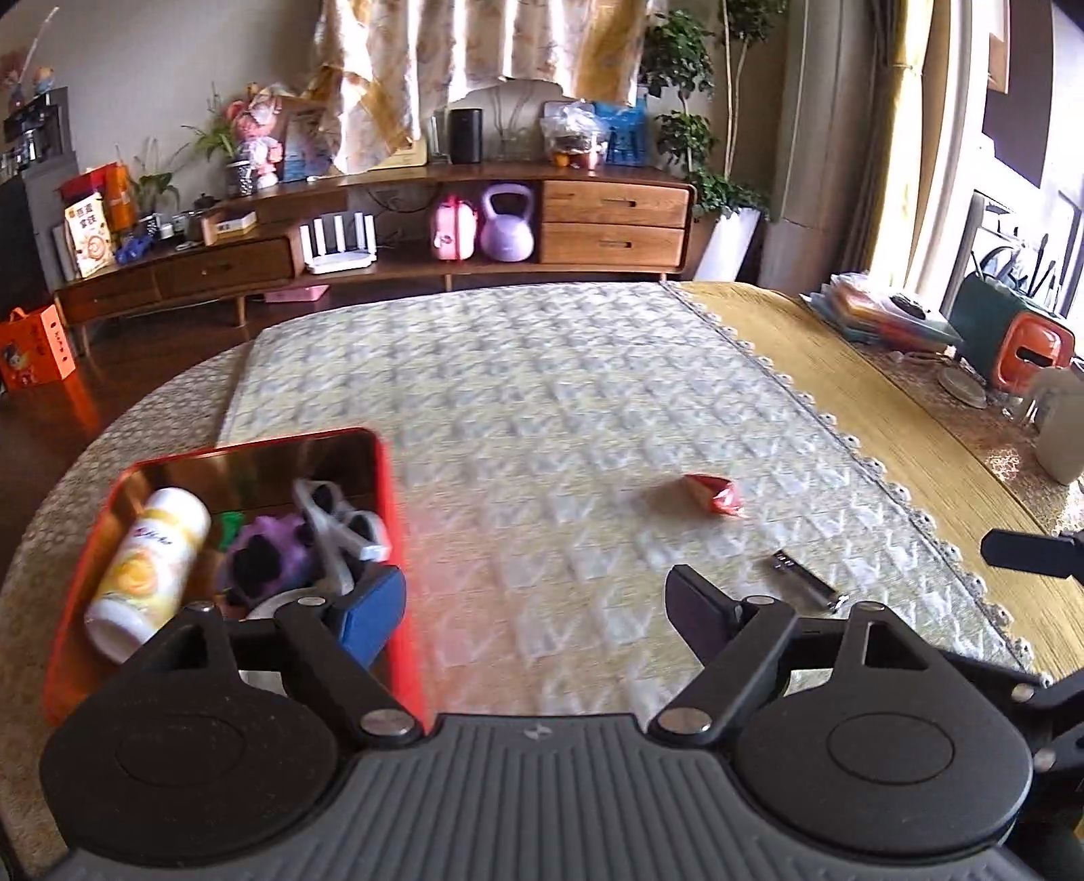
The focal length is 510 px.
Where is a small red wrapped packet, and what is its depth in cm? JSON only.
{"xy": [715, 495], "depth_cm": 31.6}
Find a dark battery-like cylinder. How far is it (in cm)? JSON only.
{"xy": [810, 583], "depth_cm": 26.9}
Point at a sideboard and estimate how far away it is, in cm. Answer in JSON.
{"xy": [610, 217], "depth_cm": 153.9}
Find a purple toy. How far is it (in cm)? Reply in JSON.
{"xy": [268, 556], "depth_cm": 21.6}
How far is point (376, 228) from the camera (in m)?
1.720
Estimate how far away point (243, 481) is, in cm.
28.0
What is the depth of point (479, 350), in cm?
48.3
